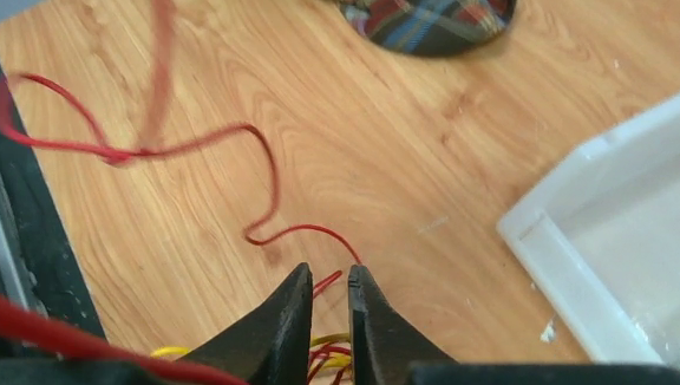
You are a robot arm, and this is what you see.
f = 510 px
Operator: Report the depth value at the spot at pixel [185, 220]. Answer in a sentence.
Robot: Judging by eye, the spot at pixel [185, 220] is 13.8 inches from the camera.
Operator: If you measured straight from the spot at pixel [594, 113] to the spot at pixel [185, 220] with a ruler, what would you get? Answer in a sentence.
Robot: The distance separating the spot at pixel [594, 113] and the spot at pixel [185, 220] is roughly 11.5 inches.
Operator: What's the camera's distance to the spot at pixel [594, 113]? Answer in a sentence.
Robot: In this image, the depth of the spot at pixel [594, 113] is roughly 13.7 inches.
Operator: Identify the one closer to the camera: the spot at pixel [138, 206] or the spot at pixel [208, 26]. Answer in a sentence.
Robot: In this photo, of the spot at pixel [138, 206] and the spot at pixel [208, 26], the one closer to the camera is the spot at pixel [138, 206].
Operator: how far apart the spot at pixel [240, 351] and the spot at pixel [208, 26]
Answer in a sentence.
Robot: Measured point to point, the spot at pixel [240, 351] and the spot at pixel [208, 26] are 15.8 inches apart.
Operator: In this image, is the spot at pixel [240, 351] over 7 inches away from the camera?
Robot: No
